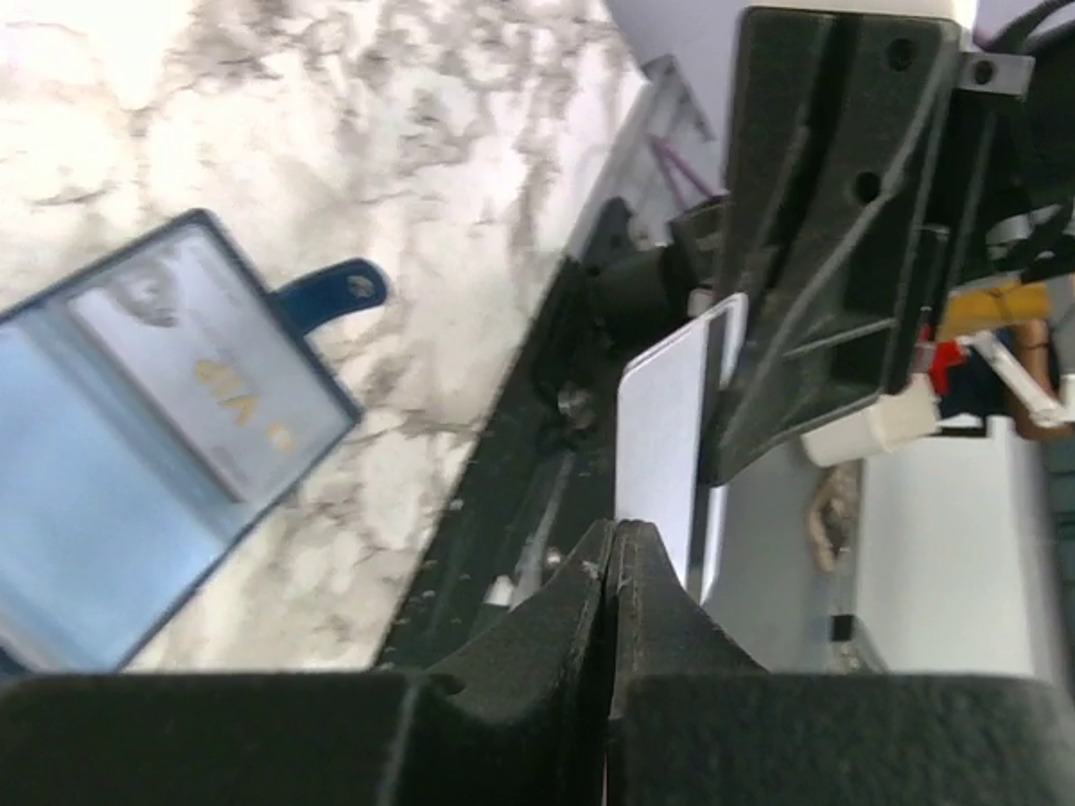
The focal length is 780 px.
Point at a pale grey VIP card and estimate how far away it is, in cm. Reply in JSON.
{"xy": [169, 309], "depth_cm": 26.9}
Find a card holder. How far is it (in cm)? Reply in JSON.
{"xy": [112, 426], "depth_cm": 24.9}
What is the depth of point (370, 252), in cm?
36.9
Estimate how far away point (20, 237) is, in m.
0.244
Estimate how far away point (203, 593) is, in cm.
27.5
